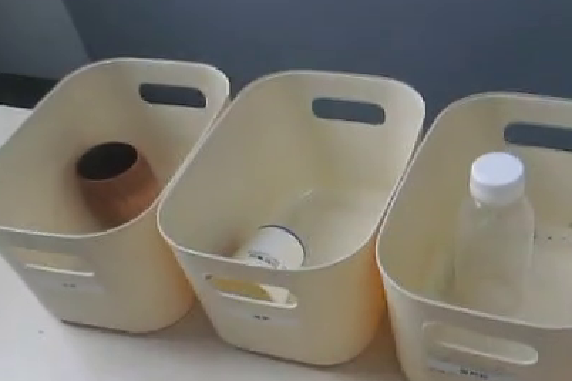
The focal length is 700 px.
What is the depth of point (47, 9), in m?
1.217
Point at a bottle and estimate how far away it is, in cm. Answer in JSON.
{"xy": [494, 231], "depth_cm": 54.4}
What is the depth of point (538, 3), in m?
0.894
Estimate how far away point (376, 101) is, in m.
0.653
